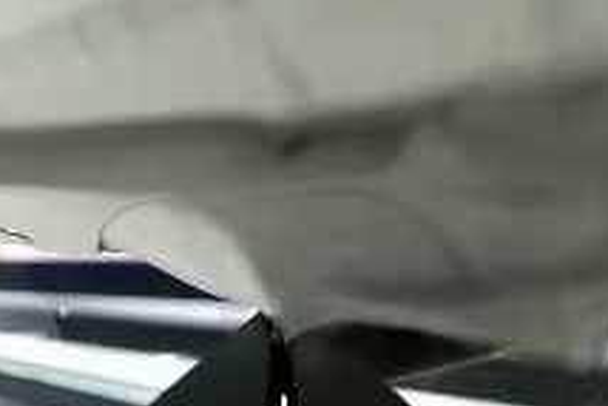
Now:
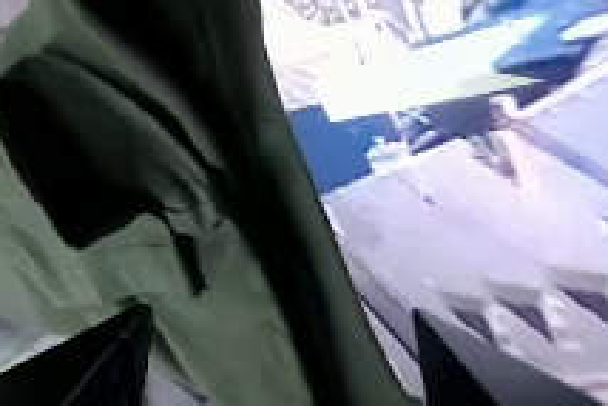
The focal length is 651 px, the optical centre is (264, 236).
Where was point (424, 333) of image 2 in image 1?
on the gripper
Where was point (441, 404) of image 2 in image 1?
on the gripper
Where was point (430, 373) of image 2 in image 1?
on the gripper
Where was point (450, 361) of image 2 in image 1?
on the gripper
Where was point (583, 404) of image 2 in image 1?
on the gripper
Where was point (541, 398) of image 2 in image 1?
on the gripper
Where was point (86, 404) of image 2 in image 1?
on the gripper
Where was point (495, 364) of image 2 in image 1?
on the gripper
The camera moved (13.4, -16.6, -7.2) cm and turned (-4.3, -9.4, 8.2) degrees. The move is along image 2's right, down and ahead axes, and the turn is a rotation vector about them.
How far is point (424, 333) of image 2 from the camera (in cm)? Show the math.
In image 1: it moves with the camera, so can't triangulate
Depth by eye ≈ 14.5 cm
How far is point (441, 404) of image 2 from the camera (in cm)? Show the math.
In image 1: it moves with the camera, so can't triangulate
Depth by eye ≈ 14.1 cm
